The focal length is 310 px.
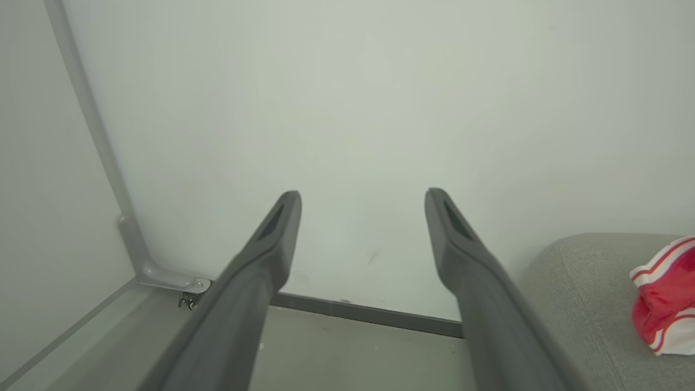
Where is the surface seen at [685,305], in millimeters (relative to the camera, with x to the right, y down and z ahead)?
(286, 94, 251)

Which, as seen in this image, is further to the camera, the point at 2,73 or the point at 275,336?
the point at 275,336

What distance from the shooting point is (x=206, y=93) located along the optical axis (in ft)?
1.888

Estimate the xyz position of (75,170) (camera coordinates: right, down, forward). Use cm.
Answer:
(-56.7, -5.2, 63.2)

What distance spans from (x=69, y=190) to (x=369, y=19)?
679mm

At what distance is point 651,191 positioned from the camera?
0.446 m

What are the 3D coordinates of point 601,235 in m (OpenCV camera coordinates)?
(0.364, 0.057, 0.440)

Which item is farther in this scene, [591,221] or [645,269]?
[591,221]

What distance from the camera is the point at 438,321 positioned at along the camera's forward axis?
68.9 cm

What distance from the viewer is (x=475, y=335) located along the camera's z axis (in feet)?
0.227

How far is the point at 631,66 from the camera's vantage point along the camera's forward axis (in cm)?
38.3

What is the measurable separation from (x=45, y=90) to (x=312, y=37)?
527mm

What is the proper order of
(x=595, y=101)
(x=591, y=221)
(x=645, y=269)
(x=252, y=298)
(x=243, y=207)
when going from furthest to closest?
(x=243, y=207)
(x=591, y=221)
(x=595, y=101)
(x=645, y=269)
(x=252, y=298)

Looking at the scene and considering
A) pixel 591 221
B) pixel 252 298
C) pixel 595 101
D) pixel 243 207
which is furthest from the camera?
pixel 243 207

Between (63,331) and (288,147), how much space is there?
62.1 centimetres

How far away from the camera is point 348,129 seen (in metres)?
0.534

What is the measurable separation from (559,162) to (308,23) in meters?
0.436

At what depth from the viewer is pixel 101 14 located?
1.820ft

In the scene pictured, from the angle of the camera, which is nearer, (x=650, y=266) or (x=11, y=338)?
(x=650, y=266)

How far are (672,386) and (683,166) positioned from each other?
33.7 centimetres

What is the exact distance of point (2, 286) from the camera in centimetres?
52.8

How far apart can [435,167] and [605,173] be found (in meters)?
0.245

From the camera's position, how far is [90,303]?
688 millimetres
